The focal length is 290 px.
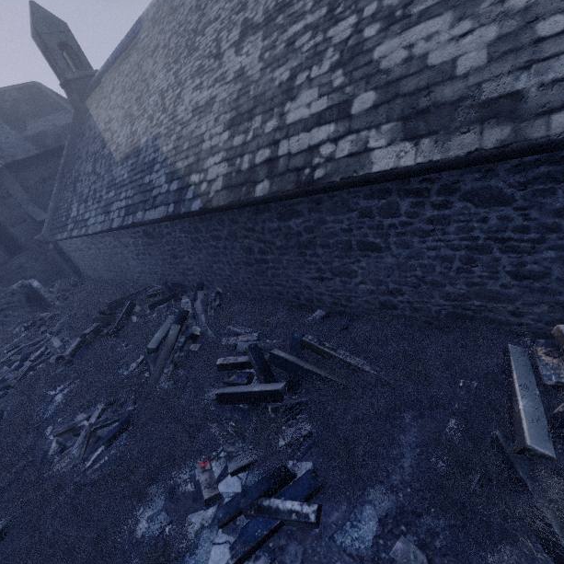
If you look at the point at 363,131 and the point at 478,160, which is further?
the point at 363,131

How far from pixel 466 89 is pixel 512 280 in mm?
2287

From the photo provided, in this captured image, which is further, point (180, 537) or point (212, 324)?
point (212, 324)

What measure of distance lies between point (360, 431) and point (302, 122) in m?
4.60

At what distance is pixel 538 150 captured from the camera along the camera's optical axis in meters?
2.74

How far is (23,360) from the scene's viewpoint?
1038cm

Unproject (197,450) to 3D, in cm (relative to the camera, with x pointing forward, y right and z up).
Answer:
(439, -128, -254)

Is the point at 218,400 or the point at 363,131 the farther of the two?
the point at 218,400

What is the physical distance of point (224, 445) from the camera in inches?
172

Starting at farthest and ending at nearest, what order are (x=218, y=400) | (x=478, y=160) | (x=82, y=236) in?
(x=82, y=236) > (x=218, y=400) > (x=478, y=160)

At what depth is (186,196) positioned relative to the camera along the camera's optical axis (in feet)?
22.3

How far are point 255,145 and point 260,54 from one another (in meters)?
2.06

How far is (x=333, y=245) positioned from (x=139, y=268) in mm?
8879

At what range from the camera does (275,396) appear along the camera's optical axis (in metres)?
4.50

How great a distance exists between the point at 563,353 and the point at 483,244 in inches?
60.7

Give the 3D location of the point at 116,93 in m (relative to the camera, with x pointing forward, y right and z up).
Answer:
(12.44, -7.01, 7.96)

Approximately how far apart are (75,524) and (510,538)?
17.4 feet

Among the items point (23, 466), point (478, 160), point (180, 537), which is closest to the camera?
point (478, 160)

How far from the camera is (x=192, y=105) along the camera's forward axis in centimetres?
742

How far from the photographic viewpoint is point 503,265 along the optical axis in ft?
12.1

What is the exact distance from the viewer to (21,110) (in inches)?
743

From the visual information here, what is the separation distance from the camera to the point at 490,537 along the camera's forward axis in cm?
265

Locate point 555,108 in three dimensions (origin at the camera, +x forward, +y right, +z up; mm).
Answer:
(2643, 2399, 1525)
